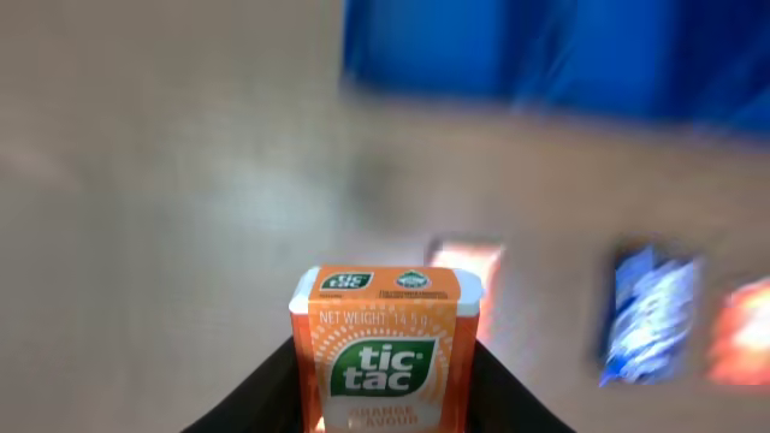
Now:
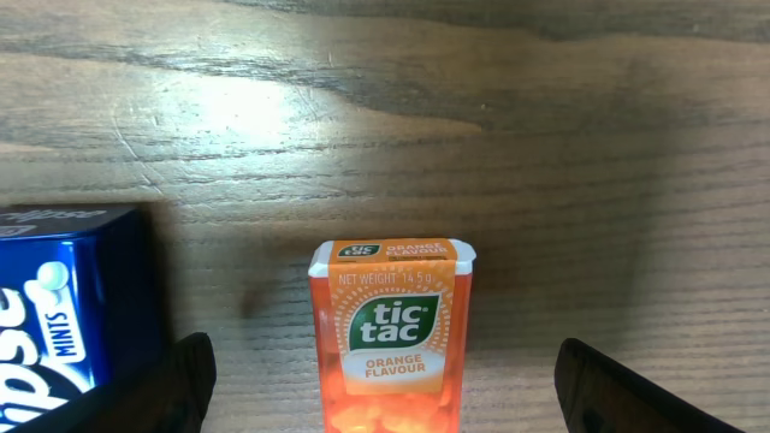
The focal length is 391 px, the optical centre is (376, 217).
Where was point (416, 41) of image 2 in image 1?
[739, 225]
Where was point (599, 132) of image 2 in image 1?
out of view
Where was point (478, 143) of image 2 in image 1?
[756, 261]
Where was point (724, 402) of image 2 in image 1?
out of view
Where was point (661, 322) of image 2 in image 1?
out of view
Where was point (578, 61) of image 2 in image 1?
out of view
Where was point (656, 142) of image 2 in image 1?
out of view
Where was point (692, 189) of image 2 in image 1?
out of view
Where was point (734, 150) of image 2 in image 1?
out of view
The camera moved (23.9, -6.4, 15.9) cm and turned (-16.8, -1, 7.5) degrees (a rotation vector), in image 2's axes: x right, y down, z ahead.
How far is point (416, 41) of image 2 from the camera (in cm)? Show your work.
In image 1: (739, 225)
Lens distortion: small
Corrected for the turn = (739, 225) rotated by (16.8, 1, -7.5) degrees = (763, 54)
Disparity in x = 763 - 416 = 347 px
Pixels from centre = 763 - 376 = 387 px
Depth = (focal length × move right - pixels from centre × move ahead) / disparity = (391 × 23.9 - 387 × 15.9) / 347 = (9344.9 - 6153.3) / 347 = 3191.6 / 347 = 9.2 cm
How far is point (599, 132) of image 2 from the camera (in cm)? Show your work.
In image 1: out of view, so can't triangulate
Depth by eye ≈ 9.7 cm
